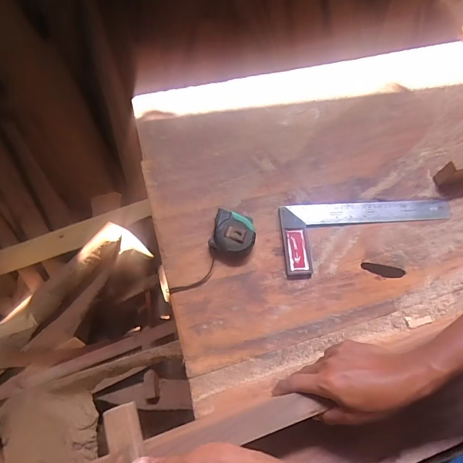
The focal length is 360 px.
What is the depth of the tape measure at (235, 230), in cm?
58.4
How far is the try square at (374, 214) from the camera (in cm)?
60.8
